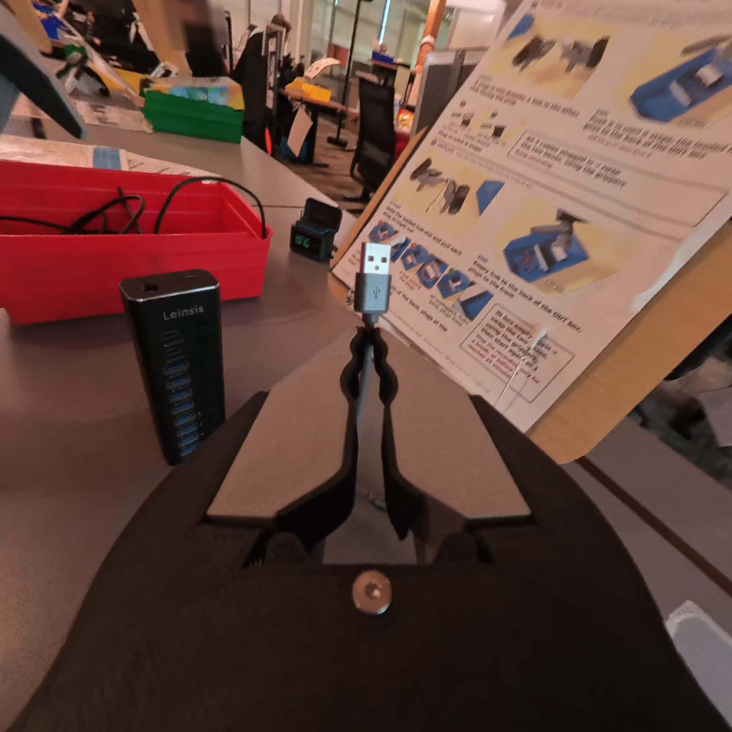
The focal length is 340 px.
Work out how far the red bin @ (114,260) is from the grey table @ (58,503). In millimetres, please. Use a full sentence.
The distance from the red bin @ (114,260) to the grey table @ (58,503) is 243mm.
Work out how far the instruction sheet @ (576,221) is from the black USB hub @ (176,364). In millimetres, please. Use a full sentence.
The distance from the instruction sheet @ (576,221) to the black USB hub @ (176,364) is 339mm.
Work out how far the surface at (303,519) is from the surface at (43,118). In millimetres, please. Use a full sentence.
The distance from the surface at (303,519) to the surface at (43,118) is 1341mm.
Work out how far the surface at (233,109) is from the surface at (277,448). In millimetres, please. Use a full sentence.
The distance from the surface at (233,109) to the surface at (277,448) is 1386mm.
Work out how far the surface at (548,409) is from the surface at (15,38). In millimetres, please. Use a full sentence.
The distance from the surface at (548,409) to the surface at (15,38) is 377mm.
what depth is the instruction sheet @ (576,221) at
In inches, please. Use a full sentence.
The range from the camera to the instruction sheet @ (576,221) is 11.3in.
